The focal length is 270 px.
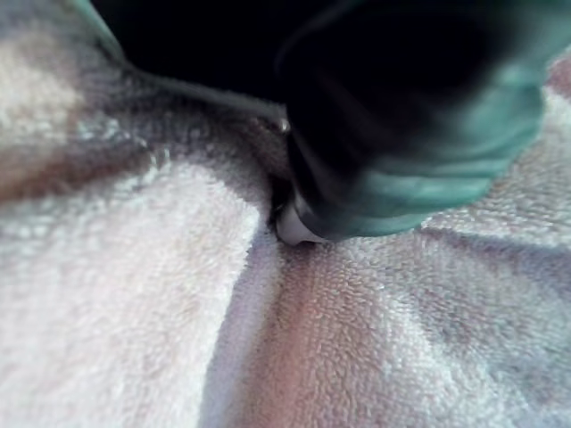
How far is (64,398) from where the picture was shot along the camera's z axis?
3.15 inches

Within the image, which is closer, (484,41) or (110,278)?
(484,41)

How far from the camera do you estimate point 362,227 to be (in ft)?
0.23

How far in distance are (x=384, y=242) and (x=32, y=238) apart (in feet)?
0.35

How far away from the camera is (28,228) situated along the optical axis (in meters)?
0.08

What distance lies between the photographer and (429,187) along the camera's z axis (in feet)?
0.20

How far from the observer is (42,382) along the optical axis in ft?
0.26

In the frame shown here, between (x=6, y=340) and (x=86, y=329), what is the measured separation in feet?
0.06

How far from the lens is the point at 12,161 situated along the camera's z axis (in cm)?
8.9

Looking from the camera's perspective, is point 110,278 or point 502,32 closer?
point 502,32

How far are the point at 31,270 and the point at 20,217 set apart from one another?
0.02 meters

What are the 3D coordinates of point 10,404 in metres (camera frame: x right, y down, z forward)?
(-0.077, 0.049, 0.071)

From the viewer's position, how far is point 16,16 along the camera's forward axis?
8.0cm

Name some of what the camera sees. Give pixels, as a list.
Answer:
- cloth (134,293)

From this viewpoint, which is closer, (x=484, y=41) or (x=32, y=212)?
(x=484, y=41)

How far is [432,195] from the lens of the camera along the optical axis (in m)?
0.06

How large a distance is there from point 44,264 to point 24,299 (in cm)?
1.1

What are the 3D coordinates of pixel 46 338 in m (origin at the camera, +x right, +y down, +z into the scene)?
(-0.074, 0.034, 0.080)
